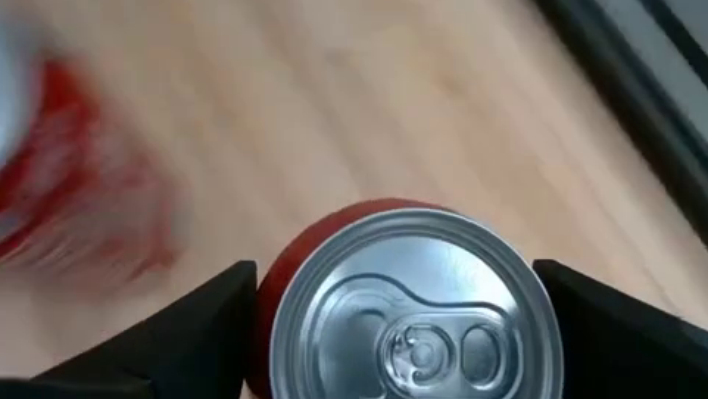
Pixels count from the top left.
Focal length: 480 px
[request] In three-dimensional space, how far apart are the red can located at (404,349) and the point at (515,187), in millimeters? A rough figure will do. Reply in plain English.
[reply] About 158 mm, straight-line.
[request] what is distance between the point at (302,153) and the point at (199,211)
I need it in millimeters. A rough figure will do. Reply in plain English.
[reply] Around 51 mm, point to point.
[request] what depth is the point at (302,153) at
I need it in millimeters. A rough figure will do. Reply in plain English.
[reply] It's roughly 214 mm from the lens.
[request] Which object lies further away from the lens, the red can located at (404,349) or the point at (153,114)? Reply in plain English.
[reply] The point at (153,114).
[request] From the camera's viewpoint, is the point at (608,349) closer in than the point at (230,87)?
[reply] yep
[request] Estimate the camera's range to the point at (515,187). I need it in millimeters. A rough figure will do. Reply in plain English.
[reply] Its depth is about 222 mm.
